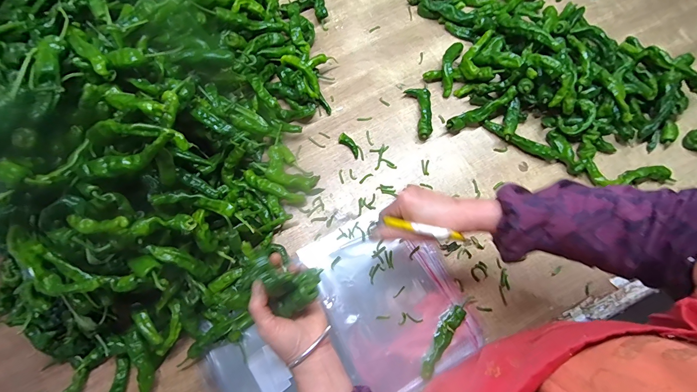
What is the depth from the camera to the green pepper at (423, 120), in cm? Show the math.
Edge pixels: (409, 88), (426, 139)
Physical size across the line of sight: about 10.3 cm
Apparent size = sqrt((426 - 409)^2 + (139 - 88)^2) = 54 px
Focal length: about 310 px
Distance = focal length * physical size / apparent size = 310 * 10.3 / 54 = 59.1 cm
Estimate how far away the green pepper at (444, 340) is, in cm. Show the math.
Edge pixels: (469, 297), (422, 379)
Physical size across the line of sight: about 14.7 cm
Apparent size = sqrt((469 - 422)^2 + (379 - 297)^2) = 95 px
Distance = focal length * physical size / apparent size = 310 * 14.7 / 95 = 48.0 cm
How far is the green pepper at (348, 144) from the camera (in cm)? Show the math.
Edge pixels: (339, 135), (359, 154)
Physical size across the line of sight: about 5.1 cm
Apparent size = sqrt((359 - 339)^2 + (154 - 135)^2) = 28 px
Distance = focal length * physical size / apparent size = 310 * 5.1 / 28 = 56.5 cm
